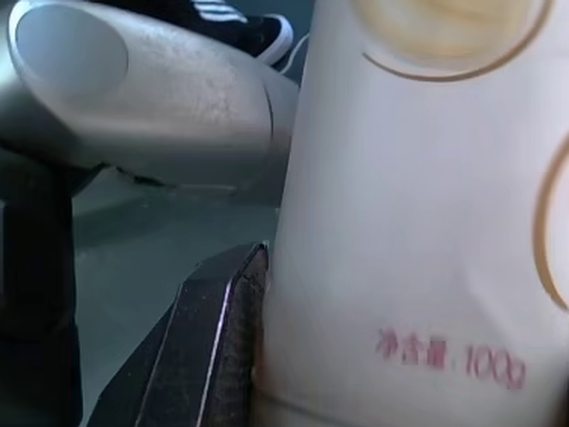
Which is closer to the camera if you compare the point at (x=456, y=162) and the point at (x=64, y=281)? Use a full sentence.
Between the point at (x=456, y=162) and the point at (x=64, y=281), the one closer to the camera is the point at (x=456, y=162).

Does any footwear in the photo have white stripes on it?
Yes, it does

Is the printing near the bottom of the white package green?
No, that printing is a pinkish red.

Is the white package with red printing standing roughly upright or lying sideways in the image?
It appears roughly upright in the image, with a slight tilt.

